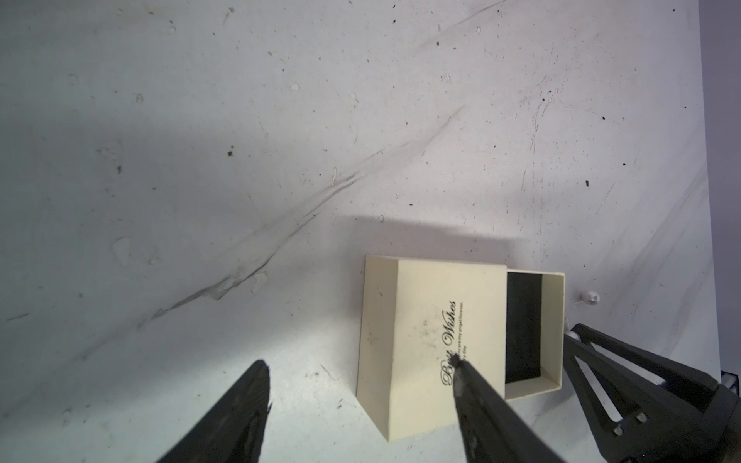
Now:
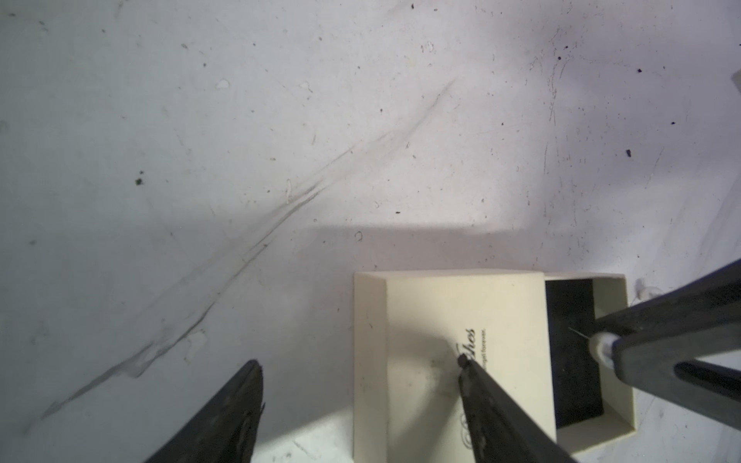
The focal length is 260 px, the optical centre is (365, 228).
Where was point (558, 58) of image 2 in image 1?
[542, 99]
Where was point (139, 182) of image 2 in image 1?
[230, 154]
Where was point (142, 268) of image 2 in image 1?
[226, 219]
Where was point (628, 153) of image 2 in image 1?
[586, 183]
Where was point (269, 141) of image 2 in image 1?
[324, 135]
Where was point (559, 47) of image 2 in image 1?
[544, 90]
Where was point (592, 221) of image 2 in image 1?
[553, 233]
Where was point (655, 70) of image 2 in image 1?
[616, 120]
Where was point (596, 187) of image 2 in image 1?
[559, 207]
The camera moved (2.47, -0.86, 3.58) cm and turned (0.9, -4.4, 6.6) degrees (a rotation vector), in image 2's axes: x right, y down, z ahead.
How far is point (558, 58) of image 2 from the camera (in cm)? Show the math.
In image 1: (542, 99)
Lens distortion: small, but non-square pixels can throw off triangulation
Depth by eye ≈ 18.9 cm
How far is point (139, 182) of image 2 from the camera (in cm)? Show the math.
In image 1: (230, 154)
Lens distortion: small
Corrected for the turn = (230, 154) rotated by (-0.9, 4.4, -6.6) degrees = (248, 175)
Shift in x = 248 − 139 = 109 px
Pixels from centre = 248 − 365 = -117 px
Depth = (focal length × move right − pixels from centre × move ahead) ÷ shift = (260 × 2.47 − (-117) × 3.58) ÷ 109 = (642.2 − (-418.86)) ÷ 109 = 1061.06 ÷ 109 = 9.7 cm
